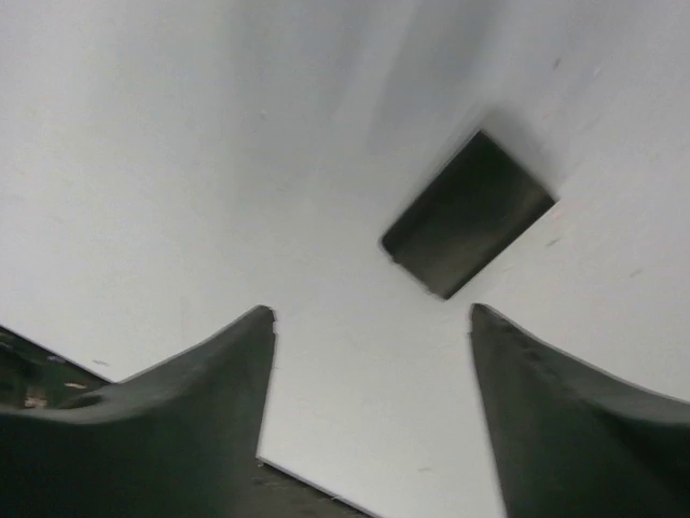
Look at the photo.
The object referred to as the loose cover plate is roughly 6.0 centimeters long.
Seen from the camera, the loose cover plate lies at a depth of 18.2 centimeters.
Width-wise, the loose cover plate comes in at 3.9 centimeters.
